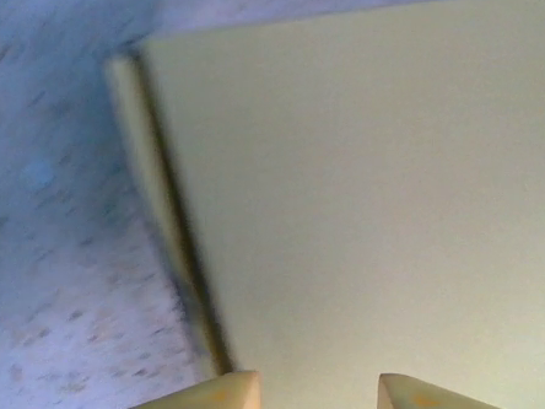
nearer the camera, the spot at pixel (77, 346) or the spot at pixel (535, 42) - The spot at pixel (77, 346).
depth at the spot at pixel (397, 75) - 15cm.
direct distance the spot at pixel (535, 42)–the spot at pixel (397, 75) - 6cm.
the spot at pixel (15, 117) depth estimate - 14cm.
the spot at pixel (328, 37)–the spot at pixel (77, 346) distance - 12cm.
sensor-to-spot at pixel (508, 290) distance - 14cm.
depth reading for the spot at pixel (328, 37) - 15cm.
